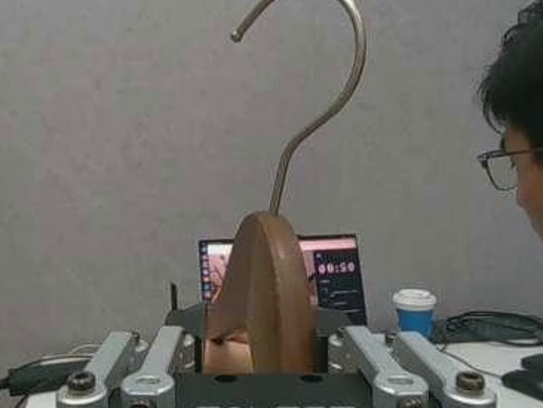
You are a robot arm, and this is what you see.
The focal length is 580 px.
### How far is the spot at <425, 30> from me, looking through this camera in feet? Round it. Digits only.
5

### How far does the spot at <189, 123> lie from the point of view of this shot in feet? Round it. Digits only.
4

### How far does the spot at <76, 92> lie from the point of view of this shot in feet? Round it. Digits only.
4

